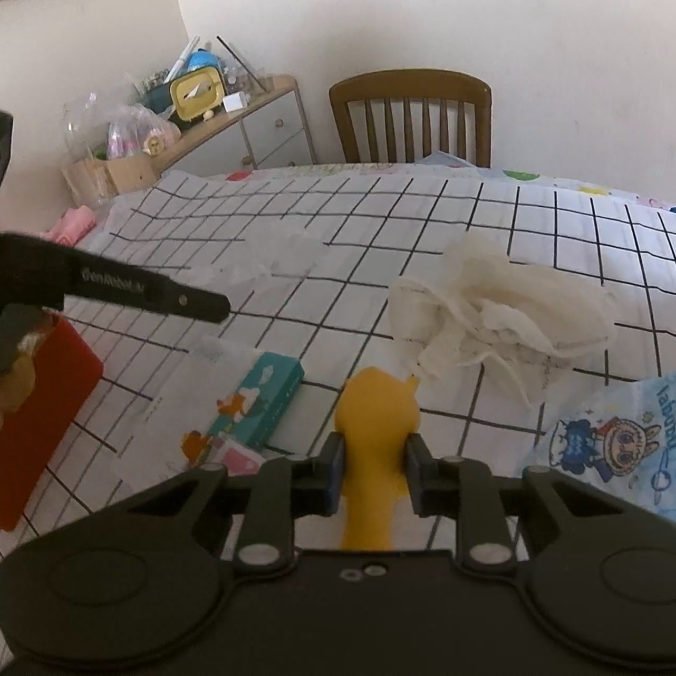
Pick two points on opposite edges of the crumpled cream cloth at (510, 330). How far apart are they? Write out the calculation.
Physical span ≈ 11.5 cm
Opposite edges: (394, 281), (576, 359)
Span in pixels = √((576 - 394)² + (359 - 281)²) = 198 px
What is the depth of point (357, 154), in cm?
104.7
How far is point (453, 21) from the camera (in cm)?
71.5
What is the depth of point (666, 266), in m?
0.26
